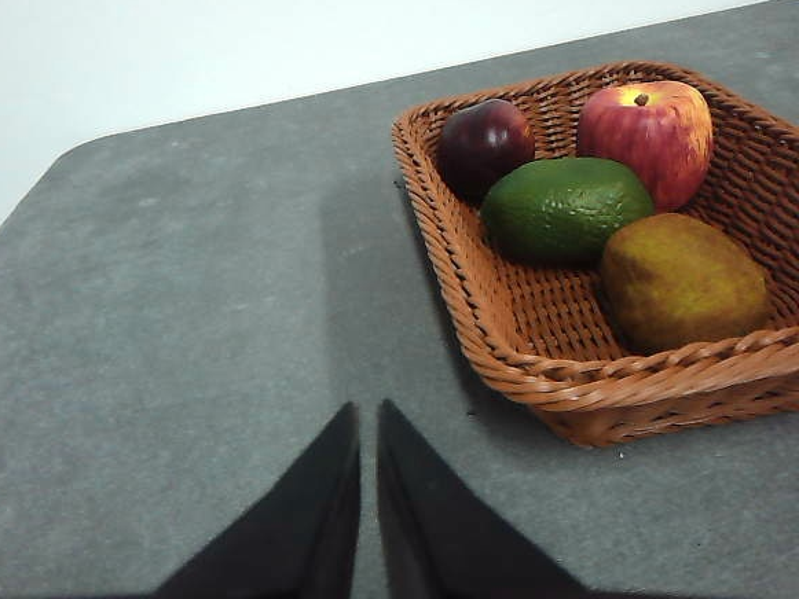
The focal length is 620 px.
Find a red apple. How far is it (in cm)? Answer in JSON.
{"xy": [648, 132], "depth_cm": 32.6}
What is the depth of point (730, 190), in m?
0.342
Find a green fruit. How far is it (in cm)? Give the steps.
Location: (565, 208)
Edges: (480, 210), (655, 210)
Size in pixels = 655 - 480 = 175 px
Actual size ≈ 8.7 cm
Depth = focal length · actual size / size in pixels = 620 · 8.7 / 175 = 30.8 cm
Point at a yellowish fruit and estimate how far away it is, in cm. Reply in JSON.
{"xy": [682, 282], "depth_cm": 24.6}
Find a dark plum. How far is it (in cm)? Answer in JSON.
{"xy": [483, 146], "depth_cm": 37.9}
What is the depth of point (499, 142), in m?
0.378
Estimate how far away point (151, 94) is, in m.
0.688
